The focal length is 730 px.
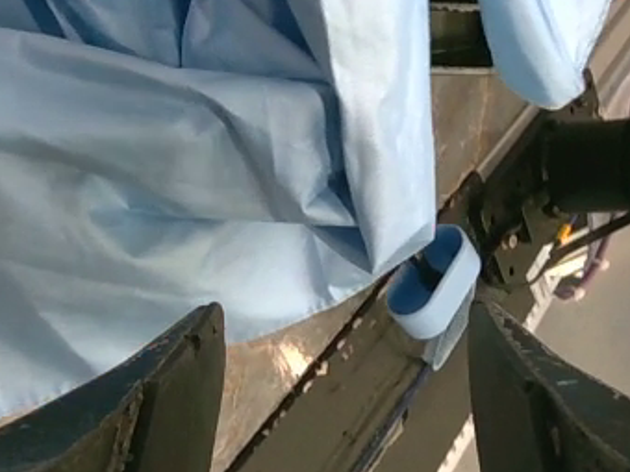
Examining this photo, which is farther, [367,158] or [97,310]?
[97,310]

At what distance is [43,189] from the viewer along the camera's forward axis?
16.3cm

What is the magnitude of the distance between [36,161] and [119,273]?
0.040m

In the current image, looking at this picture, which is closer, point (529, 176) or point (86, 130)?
point (86, 130)

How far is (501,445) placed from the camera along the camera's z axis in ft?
0.376

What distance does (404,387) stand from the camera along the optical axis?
1.279 feet

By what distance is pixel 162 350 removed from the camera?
0.117 m

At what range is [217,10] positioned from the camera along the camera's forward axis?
0.163 metres

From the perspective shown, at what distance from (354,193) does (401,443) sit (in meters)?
0.255

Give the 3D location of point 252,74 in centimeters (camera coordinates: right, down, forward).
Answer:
(-1.3, -3.4, 15.4)

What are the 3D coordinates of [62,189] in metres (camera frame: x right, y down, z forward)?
(-0.055, -0.010, 0.161)

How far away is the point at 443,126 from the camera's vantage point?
0.418m

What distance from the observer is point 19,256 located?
175 millimetres

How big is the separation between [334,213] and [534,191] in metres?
0.335

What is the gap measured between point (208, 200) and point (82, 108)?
3.2 cm

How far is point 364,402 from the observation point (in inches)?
14.37

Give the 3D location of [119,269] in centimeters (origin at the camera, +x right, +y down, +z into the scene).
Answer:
(-4.8, 0.8, 18.1)

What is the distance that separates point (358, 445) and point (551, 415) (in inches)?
11.27

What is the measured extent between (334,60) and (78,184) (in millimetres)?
63

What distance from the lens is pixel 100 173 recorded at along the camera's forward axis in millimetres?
155

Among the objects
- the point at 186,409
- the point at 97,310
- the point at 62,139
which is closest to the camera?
the point at 186,409

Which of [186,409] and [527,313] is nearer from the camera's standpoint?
[186,409]

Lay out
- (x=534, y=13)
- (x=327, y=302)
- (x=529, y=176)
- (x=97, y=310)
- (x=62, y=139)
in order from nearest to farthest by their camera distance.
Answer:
(x=62, y=139) < (x=534, y=13) < (x=97, y=310) < (x=327, y=302) < (x=529, y=176)
